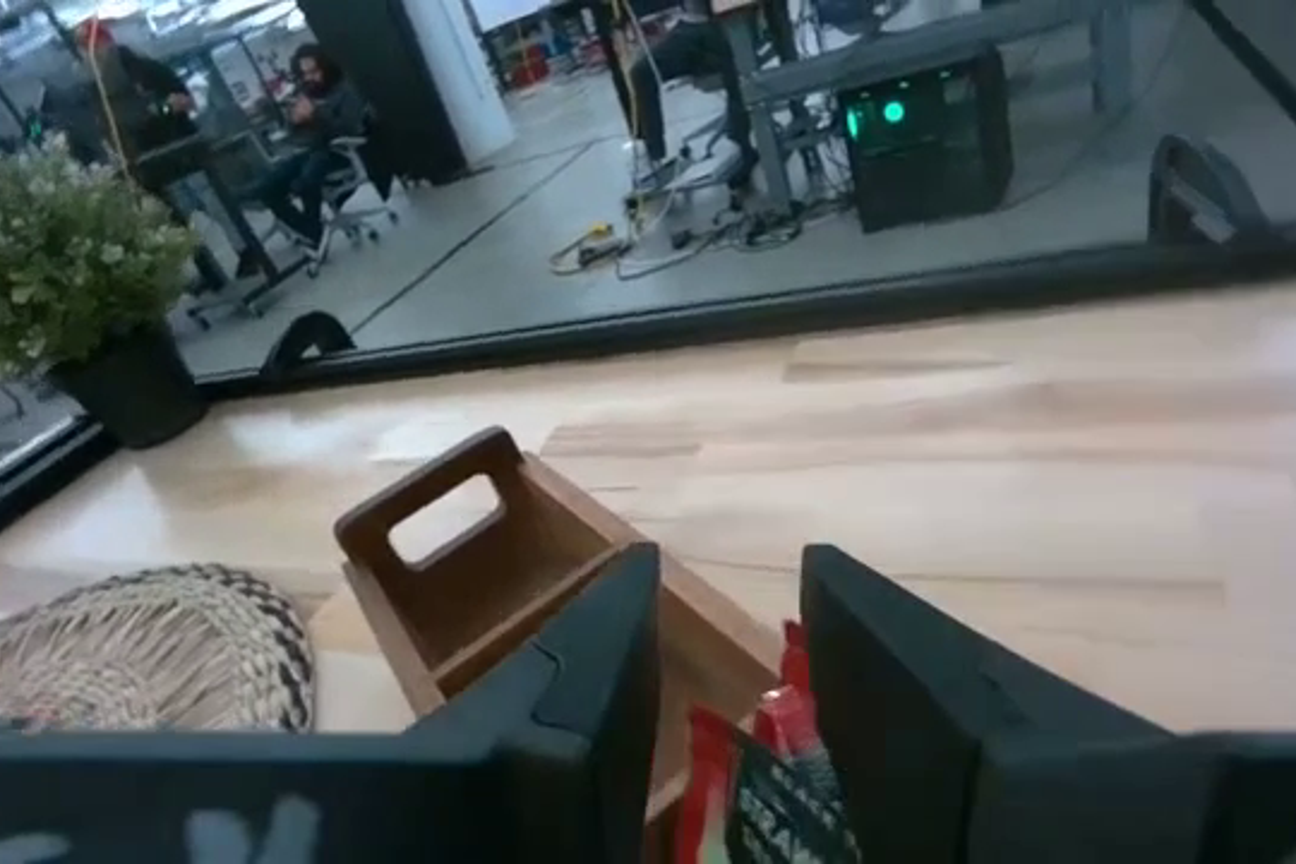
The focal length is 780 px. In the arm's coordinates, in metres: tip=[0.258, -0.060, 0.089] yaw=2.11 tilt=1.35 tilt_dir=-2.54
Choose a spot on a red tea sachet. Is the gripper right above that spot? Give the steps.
Red tea sachet: at (781, 750)
Where the gripper would land: (794, 766)
Error right in the image ≈ -0.002 m
Error up in the image ≈ 0.005 m
Image right, in the arm's axes = (cos(yaw), sin(yaw)) = (cos(2.11), sin(2.11)) = (-0.513, 0.858)
Image up, in the arm's axes = (-sin(yaw), cos(yaw)) = (-0.858, -0.513)
Move = error right * image right + error up * image up = -0.002 * (-0.513, 0.858) + 0.005 * (-0.858, -0.513) = (-0.003, -0.004) m
Goal = tip + move = (0.258, -0.060) + (-0.003, -0.004) = (0.255, -0.064) m
Distance to move = sqrt((-0.003)^2 + (-0.004)^2) = 0.005 m
Lined up (within 0.02 m)? 0.005 < 0.02, so yes
